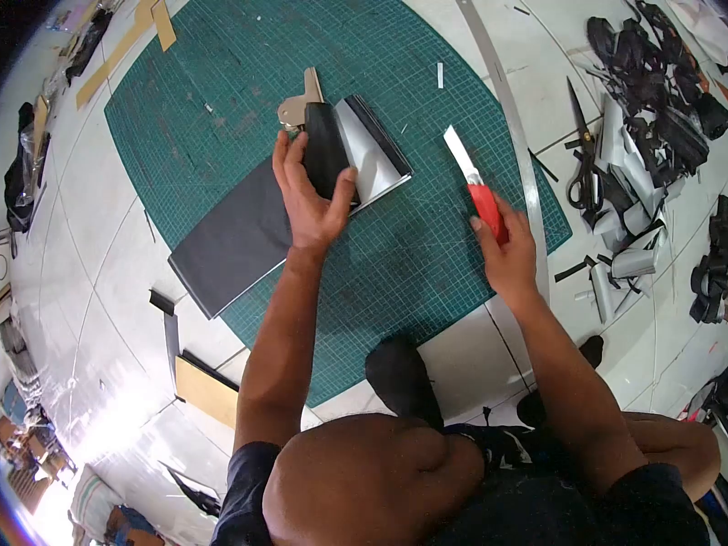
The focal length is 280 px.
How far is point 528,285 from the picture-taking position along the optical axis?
310 mm

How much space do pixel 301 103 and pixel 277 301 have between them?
0.907ft

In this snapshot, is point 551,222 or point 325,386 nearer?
point 551,222

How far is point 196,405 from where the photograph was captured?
0.562 metres

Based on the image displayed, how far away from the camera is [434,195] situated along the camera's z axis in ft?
1.268

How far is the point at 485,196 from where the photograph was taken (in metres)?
0.334

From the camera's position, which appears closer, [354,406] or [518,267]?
[518,267]

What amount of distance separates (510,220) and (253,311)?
0.431 meters

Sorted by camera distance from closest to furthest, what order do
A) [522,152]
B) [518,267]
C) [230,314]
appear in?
[518,267]
[522,152]
[230,314]

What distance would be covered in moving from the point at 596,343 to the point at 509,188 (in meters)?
0.387

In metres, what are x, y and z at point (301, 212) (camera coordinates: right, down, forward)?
(-0.077, -0.073, 0.330)

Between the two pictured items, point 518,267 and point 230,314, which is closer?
point 518,267

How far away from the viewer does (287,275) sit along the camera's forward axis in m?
0.342

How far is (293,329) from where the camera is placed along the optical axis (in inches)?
12.56

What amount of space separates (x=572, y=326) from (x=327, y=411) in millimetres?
519

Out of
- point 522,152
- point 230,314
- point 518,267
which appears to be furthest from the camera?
point 230,314

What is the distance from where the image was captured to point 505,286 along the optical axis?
0.322 m

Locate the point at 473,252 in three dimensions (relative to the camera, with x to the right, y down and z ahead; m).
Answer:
(0.166, -0.032, 0.404)

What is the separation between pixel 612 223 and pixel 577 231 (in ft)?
0.315

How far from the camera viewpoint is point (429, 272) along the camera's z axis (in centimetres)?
41.8

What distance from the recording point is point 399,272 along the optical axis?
1.386 feet

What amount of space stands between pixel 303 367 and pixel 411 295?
0.199 metres

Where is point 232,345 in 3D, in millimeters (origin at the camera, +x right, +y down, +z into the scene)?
(-262, 140, 496)
